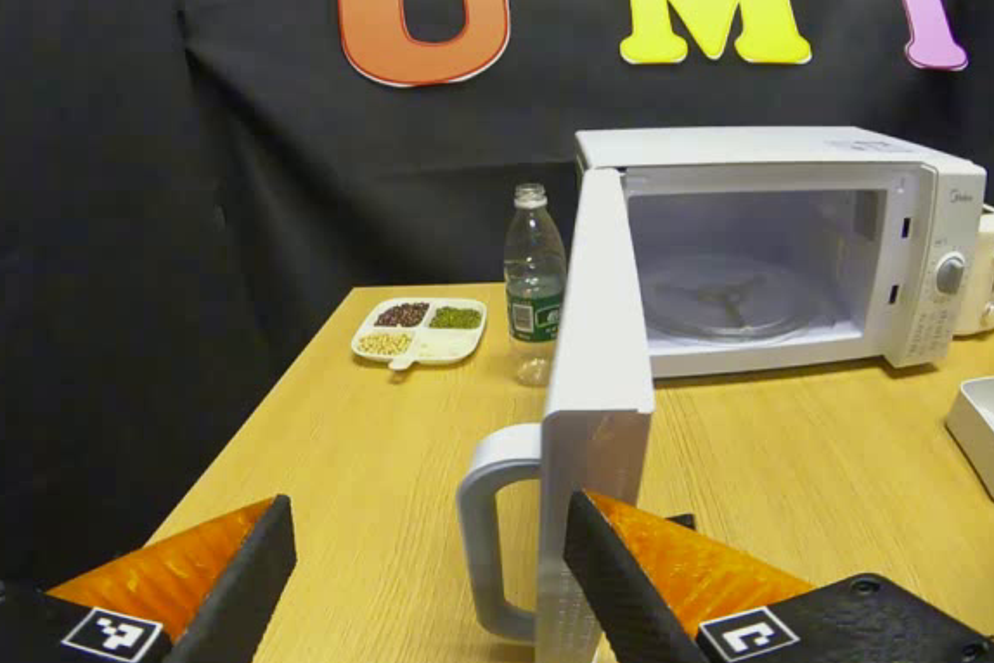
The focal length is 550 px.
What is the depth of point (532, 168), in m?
0.88
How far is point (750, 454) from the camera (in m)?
0.41
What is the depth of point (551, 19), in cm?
82.1
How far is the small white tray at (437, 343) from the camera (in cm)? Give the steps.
True size ≈ 16.5 cm
Edges: (354, 333), (482, 333)
Size in the image = 482 - 354 = 128 px
Depth = focal length · true size / size in the image = 550 · 16.5 / 128 = 70.9 cm
